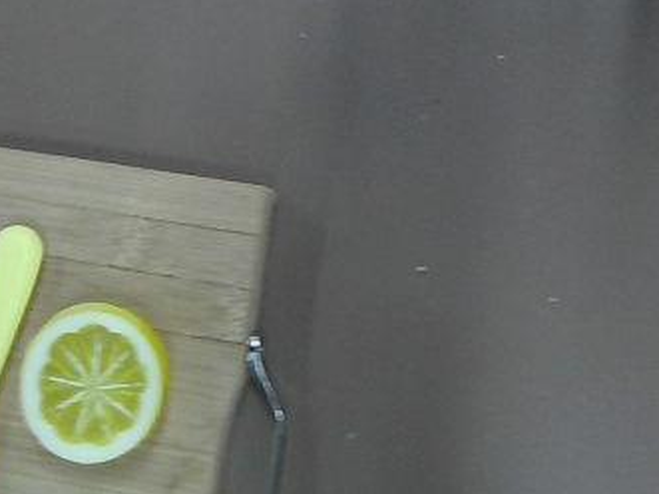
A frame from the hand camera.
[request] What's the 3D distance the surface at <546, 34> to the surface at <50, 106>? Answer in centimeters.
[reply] around 21.8 centimeters
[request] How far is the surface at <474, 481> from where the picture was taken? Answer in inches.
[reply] around 14.9 inches
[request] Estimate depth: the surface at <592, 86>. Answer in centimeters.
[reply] around 37.2 centimeters
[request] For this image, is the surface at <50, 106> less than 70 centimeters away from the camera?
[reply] yes
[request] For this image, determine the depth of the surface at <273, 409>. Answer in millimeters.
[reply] around 387 millimeters
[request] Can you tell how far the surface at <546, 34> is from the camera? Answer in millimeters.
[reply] around 376 millimeters
